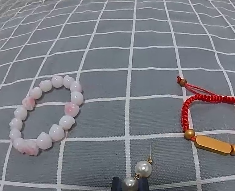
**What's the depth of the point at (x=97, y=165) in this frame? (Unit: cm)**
Approximately 12.6 cm.

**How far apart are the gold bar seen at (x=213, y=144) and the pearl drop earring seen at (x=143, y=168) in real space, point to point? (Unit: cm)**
My estimate is 5.5 cm.

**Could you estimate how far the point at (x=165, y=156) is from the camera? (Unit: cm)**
I'd say 12.6 cm.

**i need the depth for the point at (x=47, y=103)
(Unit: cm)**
The depth is 16.6 cm.

